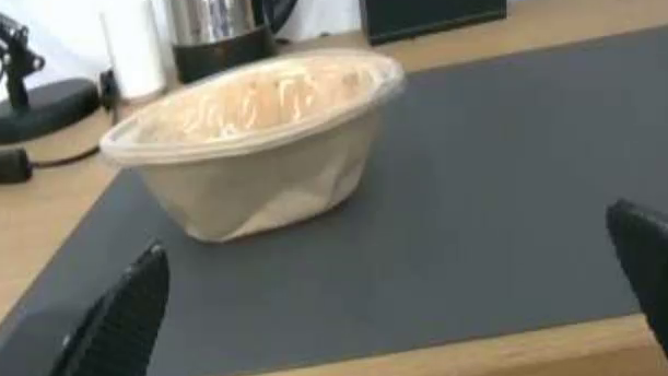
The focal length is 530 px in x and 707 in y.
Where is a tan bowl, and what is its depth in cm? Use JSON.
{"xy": [259, 148], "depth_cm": 30.1}
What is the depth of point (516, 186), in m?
0.358
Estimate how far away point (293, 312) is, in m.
0.294
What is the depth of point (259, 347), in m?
0.276
